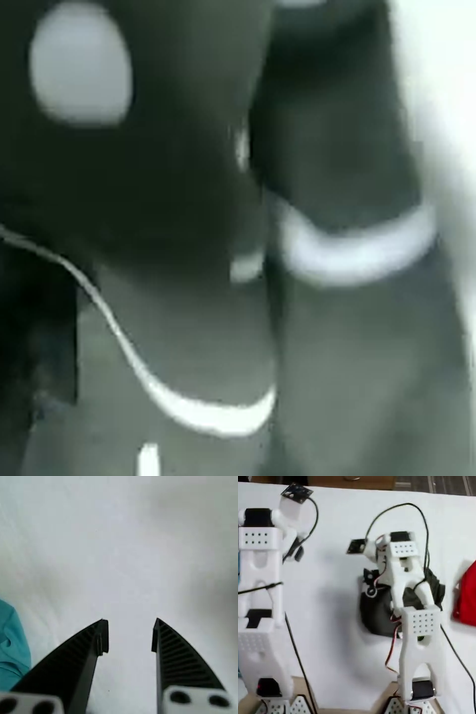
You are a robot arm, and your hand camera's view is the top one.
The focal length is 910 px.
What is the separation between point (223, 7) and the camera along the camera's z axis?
0.102 metres

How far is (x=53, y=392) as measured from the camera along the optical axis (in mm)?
120

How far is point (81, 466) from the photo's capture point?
0.123m

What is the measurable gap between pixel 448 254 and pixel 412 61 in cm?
3.1

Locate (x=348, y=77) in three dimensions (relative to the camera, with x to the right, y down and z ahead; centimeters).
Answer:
(1.3, -1.9, 11.1)

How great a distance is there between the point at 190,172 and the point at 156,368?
0.090 feet

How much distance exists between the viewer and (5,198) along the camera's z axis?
4.29 inches

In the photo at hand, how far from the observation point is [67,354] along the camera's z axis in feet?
0.389

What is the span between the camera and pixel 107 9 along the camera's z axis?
0.327 ft

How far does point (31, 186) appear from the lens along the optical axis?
0.108 metres

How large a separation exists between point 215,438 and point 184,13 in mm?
56

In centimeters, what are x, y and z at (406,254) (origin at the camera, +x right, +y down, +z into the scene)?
(2.0, 0.2, 11.8)

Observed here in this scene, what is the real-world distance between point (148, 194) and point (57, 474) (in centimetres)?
4.1

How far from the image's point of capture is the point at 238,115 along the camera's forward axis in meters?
0.107

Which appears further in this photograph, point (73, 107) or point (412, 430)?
point (412, 430)

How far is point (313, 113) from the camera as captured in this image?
11.0 cm

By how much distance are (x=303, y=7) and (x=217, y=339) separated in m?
0.042

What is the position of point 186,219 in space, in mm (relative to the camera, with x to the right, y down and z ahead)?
(-6, -2, 111)

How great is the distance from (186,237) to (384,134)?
27 millimetres
